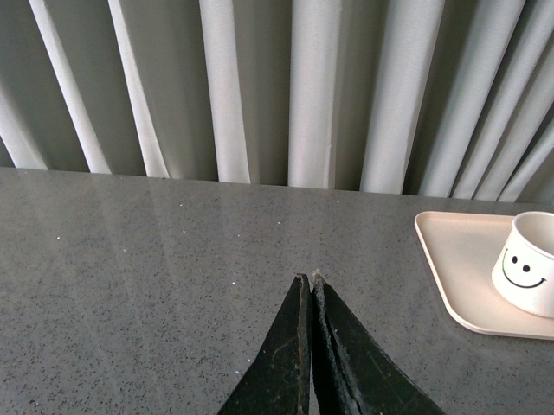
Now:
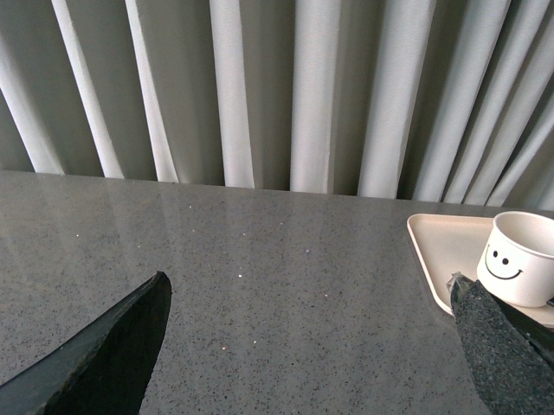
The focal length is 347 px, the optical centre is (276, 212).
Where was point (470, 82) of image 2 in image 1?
[486, 67]
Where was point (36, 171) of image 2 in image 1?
[17, 167]
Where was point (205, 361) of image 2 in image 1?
[193, 384]
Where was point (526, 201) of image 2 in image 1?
[541, 196]
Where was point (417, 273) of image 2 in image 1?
[427, 279]
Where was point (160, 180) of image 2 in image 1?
[149, 175]
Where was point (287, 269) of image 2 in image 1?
[285, 275]
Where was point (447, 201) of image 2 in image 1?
[456, 196]
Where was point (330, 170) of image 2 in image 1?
[331, 164]
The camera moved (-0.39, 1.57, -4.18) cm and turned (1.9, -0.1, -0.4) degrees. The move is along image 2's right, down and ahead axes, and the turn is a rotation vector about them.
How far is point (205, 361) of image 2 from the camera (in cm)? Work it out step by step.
In image 1: (193, 384)
Lens distortion: small
Without the rotation = (193, 384) rotated by (-1.9, 0.1, 0.4) degrees = (191, 398)
Disparity in y = 398 - 361 = 37 px
Pixels from centre = 398 - 212 = 186 px
Depth = (focal length × move down - pixels from centre × move ahead) / disparity = (347 × 1.57 - 186 × (-4.18)) / 37 = (544.79 - (-777.48)) / 37 = 1322.27 / 37 = 35.7 cm
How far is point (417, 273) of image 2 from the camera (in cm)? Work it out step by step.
In image 1: (427, 279)
Lens distortion: small
Without the rotation = (427, 279) rotated by (-1.9, 0.1, 0.4) degrees = (428, 292)
Disparity in y = 292 - 273 = 19 px
Pixels from centre = 292 - 212 = 80 px
Depth = (focal length × move down - pixels from centre × move ahead) / disparity = (347 × 1.57 - 80 × (-4.18)) / 19 = (544.79 - (-334.4)) / 19 = 879.19 / 19 = 46.3 cm
